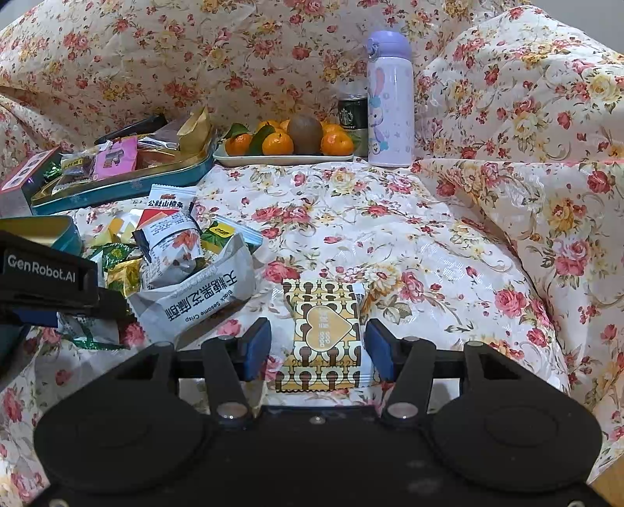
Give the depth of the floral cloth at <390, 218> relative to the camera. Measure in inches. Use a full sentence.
The depth of the floral cloth at <390, 218> is 10.4in.

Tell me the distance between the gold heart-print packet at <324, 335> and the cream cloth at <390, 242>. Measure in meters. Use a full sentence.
The distance separating the gold heart-print packet at <324, 335> and the cream cloth at <390, 242> is roughly 0.121m.

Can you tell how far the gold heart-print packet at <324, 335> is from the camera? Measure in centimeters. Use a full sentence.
Relative to the camera, the gold heart-print packet at <324, 335> sits at a depth of 13.1cm.

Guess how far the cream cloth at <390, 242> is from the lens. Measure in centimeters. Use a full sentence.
The cream cloth at <390, 242> appears at a camera distance of 22.8cm.

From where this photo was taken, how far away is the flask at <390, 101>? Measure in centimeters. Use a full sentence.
The flask at <390, 101> sits 32.9cm from the camera.

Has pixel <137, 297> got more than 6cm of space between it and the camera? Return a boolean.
true

